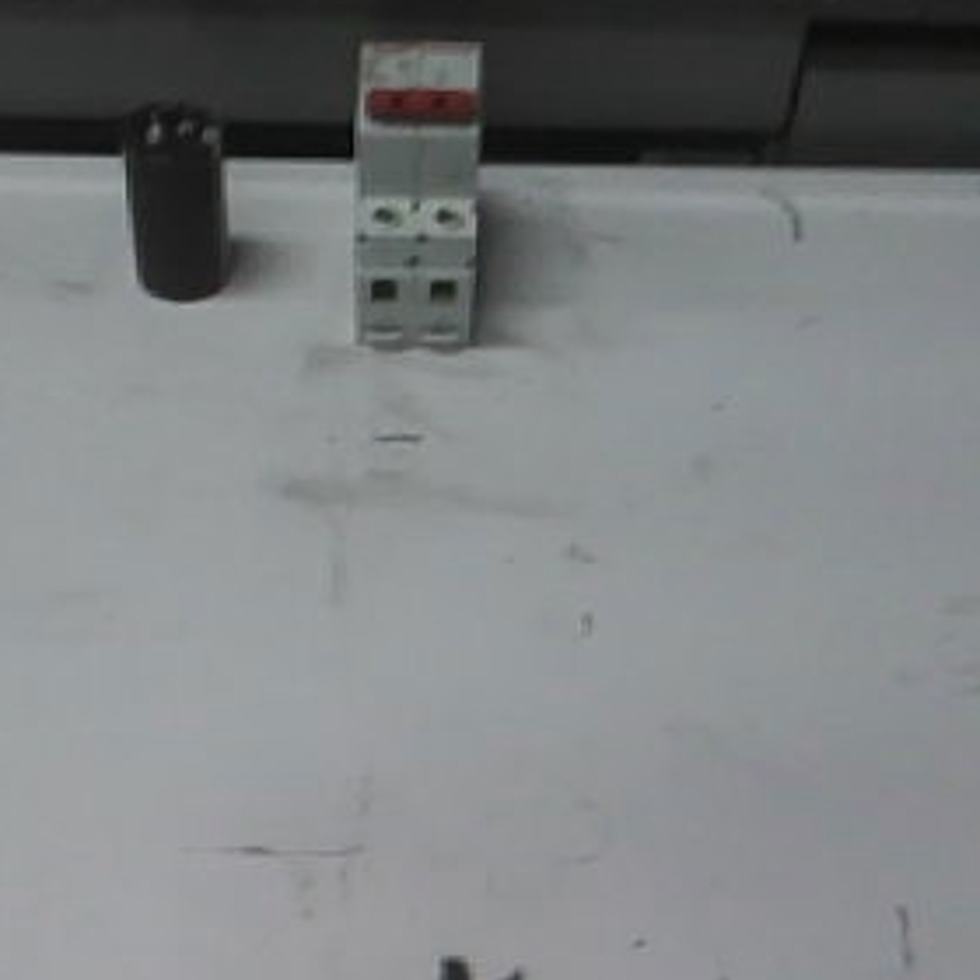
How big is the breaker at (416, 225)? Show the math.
Physical size: about 8.5 cm
Edges: (414, 345), (421, 44)
Apparent size = sqrt((421 - 414)^2 + (345 - 44)^2) = 301 px
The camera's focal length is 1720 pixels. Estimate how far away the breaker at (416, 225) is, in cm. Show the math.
Distance from the camera = focal length * physical size / apparent size = 1720 * 8.5 / 301 = 48.6 cm
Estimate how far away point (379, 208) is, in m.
0.498
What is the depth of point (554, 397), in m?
0.516
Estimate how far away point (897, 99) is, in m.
0.574
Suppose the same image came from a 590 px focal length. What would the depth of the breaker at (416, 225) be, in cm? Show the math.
Distance from the camera = focal length * physical size / apparent size = 590 * 8.5 / 301 = 16.7 cm
